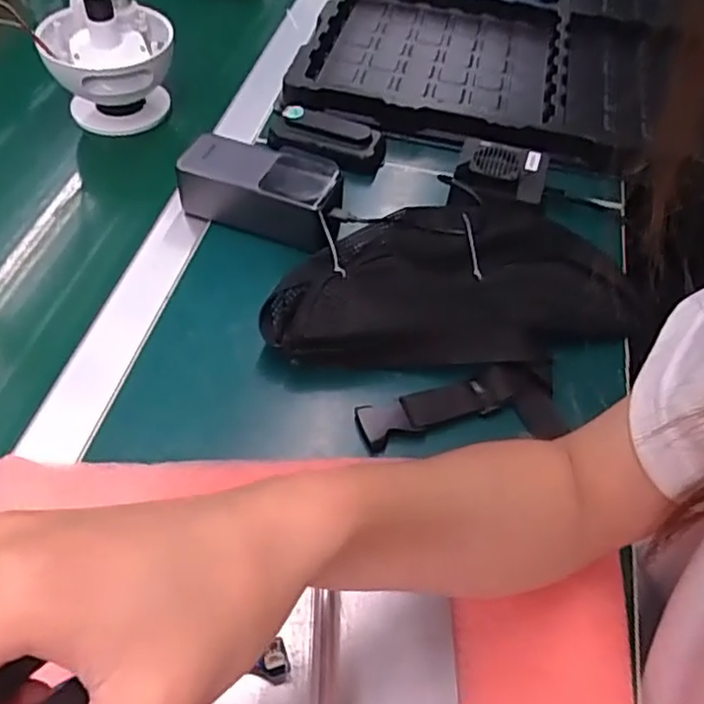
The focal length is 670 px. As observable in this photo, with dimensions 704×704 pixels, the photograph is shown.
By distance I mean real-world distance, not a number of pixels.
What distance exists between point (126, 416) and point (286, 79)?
0.39 m

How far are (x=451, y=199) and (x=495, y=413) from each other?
0.20 m

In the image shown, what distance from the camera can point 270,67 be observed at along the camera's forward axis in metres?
0.74

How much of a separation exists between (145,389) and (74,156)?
0.31 m

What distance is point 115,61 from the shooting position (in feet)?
2.03

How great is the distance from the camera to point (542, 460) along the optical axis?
34.3cm

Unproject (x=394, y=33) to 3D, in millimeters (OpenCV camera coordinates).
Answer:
(50, -373, 781)

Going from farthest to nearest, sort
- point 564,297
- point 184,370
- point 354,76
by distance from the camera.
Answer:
point 354,76, point 564,297, point 184,370

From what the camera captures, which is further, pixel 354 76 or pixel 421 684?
pixel 354 76

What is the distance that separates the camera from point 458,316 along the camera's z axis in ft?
1.63

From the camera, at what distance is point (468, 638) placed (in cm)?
35.5

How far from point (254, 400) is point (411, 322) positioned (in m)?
0.13

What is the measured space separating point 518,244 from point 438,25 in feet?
1.31

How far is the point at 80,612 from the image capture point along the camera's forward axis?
0.514 ft

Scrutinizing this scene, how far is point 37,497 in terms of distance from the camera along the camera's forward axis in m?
0.39

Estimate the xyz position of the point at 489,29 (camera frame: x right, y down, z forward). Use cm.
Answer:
(16.6, -39.0, 80.5)

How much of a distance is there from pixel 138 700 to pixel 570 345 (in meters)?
0.42

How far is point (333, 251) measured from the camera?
516 mm

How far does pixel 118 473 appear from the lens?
1.353 ft

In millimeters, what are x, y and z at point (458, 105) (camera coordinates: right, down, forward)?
(110, -255, 689)

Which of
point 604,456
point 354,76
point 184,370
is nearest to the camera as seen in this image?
point 604,456

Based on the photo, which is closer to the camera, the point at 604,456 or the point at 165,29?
the point at 604,456

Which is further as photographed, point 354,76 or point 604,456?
point 354,76
